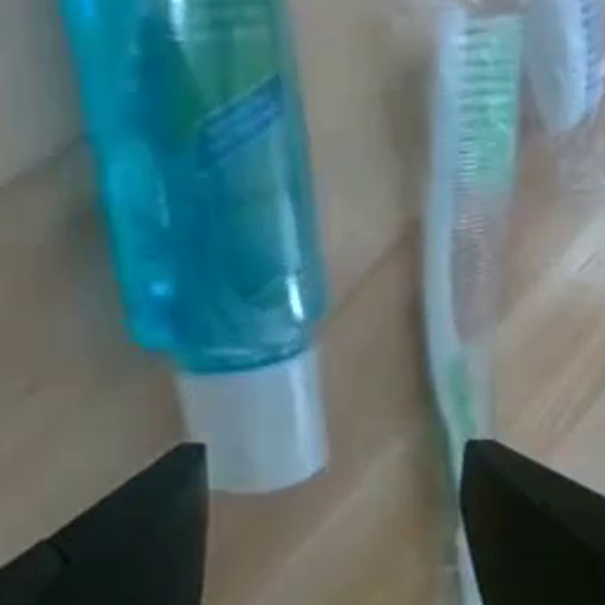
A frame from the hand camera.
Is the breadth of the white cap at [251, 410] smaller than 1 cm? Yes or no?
No
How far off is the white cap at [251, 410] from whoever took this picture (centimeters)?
12.4 cm
